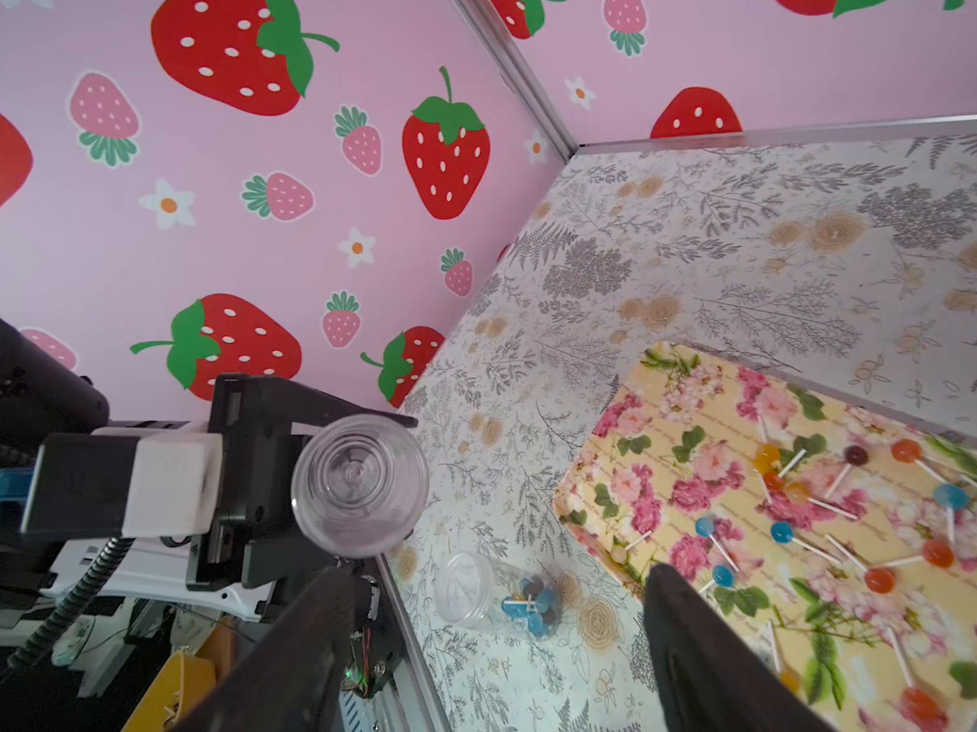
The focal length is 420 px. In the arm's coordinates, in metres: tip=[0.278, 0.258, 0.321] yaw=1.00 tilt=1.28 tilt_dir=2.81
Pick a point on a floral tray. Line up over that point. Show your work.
Floral tray: at (614, 443)
Spot straight below the gripper: (777, 706)
Offset right in the image ≈ -0.073 m
Offset up in the image ≈ 0.212 m
Image right, in the arm's axes = (cos(yaw), sin(yaw)) = (cos(1.00), sin(1.00)) = (0.540, 0.841)
Image up, in the arm's axes = (-sin(yaw), cos(yaw)) = (-0.841, 0.540)
Move = offset right · image right + offset up · image up = -0.073 · (0.540, 0.841) + 0.212 · (-0.841, 0.540) = (-0.218, 0.053) m
New position = tip + move = (0.278, 0.258) + (-0.218, 0.053) = (0.060, 0.311) m
Distance to move = √((-0.218)² + 0.053²) = 0.224 m
Lined up to begin with (within 0.02 m)? 0.224 ≥ 0.02, so no
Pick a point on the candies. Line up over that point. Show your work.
Candies: at (857, 455)
Spot straight below the gripper: (777, 706)
Offset right in the image ≈ 0.110 m
Offset up in the image ≈ 0.134 m
Image right, in the arm's axes = (cos(yaw), sin(yaw)) = (cos(1.00), sin(1.00)) = (0.540, 0.841)
Image up, in the arm's axes = (-sin(yaw), cos(yaw)) = (-0.841, 0.540)
Move = offset right · image right + offset up · image up = 0.110 · (0.540, 0.841) + 0.134 · (-0.841, 0.540) = (-0.053, 0.165) m
New position = tip + move = (0.278, 0.258) + (-0.053, 0.165) = (0.225, 0.423) m
Distance to move = √((-0.053)² + 0.165²) = 0.173 m
Lined up to begin with (within 0.02 m)? 0.173 ≥ 0.02, so no
